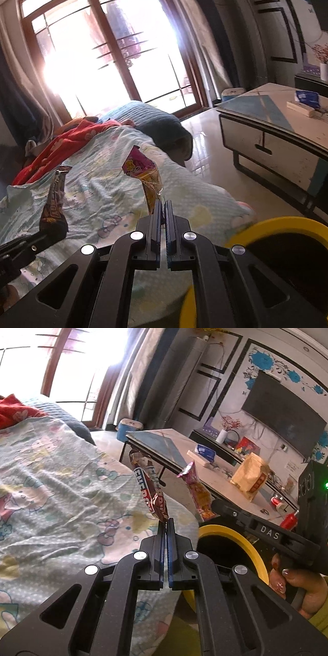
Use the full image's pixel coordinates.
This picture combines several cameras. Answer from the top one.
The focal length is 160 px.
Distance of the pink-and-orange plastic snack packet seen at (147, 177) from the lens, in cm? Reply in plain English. The camera sees the pink-and-orange plastic snack packet seen at (147, 177) at a depth of 14.3 cm.
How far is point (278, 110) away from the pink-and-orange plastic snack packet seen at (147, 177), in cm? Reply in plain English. The estimated distance from the pink-and-orange plastic snack packet seen at (147, 177) to point (278, 110) is 76.3 cm.
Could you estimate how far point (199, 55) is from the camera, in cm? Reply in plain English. The camera is separated from point (199, 55) by 148.0 cm.
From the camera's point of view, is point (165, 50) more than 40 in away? Yes
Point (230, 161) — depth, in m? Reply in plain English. Point (230, 161) has a depth from the camera of 1.073 m.
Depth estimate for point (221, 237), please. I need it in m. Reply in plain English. The distance from the camera to point (221, 237) is 0.166 m.
